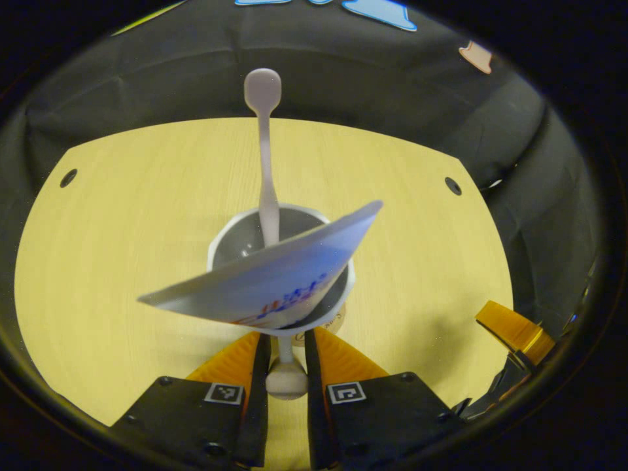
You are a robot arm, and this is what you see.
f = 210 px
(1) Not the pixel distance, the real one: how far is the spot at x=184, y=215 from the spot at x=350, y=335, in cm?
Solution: 27.1 cm
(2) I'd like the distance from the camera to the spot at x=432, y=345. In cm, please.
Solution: 23.1 cm
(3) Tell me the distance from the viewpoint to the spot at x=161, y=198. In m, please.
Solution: 0.233 m
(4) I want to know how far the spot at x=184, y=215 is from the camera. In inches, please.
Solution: 9.1 in
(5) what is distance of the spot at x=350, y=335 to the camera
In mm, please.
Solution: 217 mm
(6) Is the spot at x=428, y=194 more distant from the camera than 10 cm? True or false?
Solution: True
